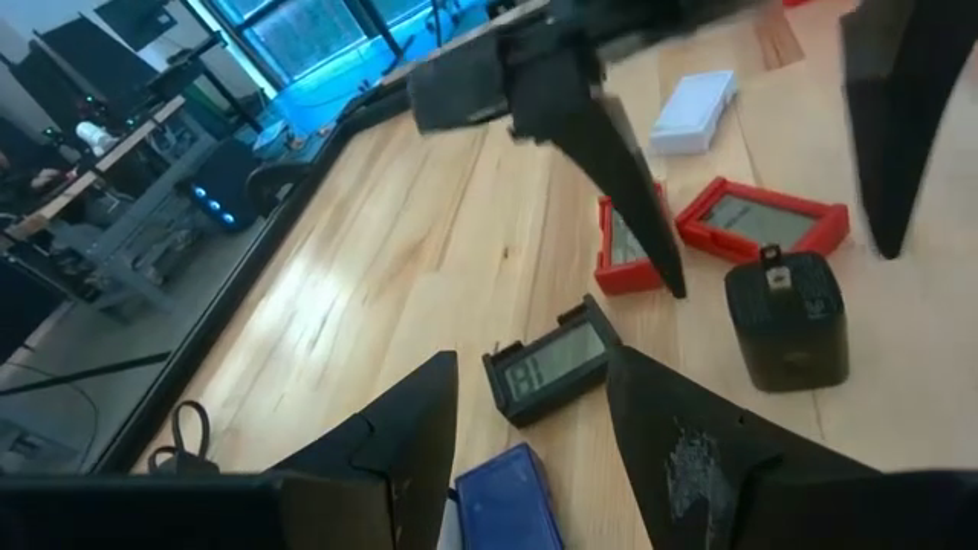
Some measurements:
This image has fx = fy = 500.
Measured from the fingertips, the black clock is 11.6 centimetres away.
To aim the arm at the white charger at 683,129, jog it 10.1 centimetres to the right and 4.0 centimetres up.
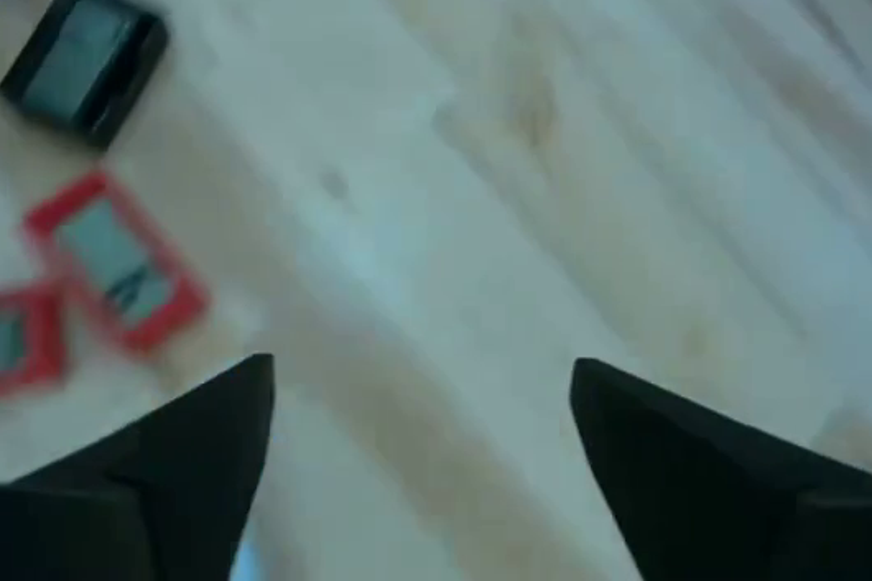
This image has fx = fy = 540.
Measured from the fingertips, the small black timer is 18.5 centimetres away.
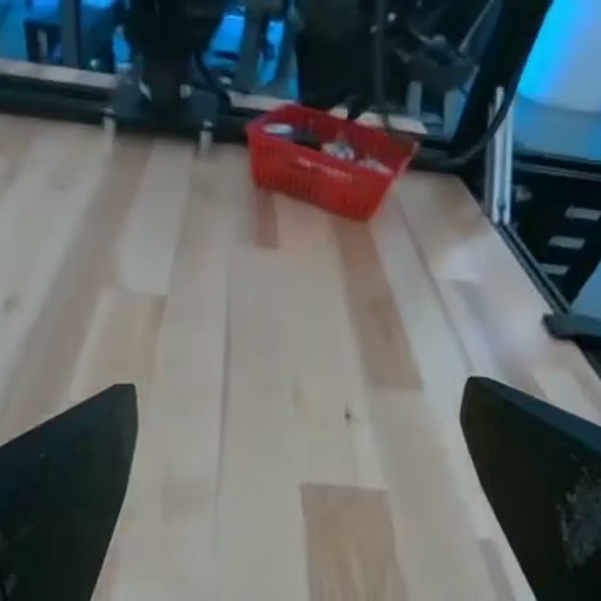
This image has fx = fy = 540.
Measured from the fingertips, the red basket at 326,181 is 43.2 centimetres away.
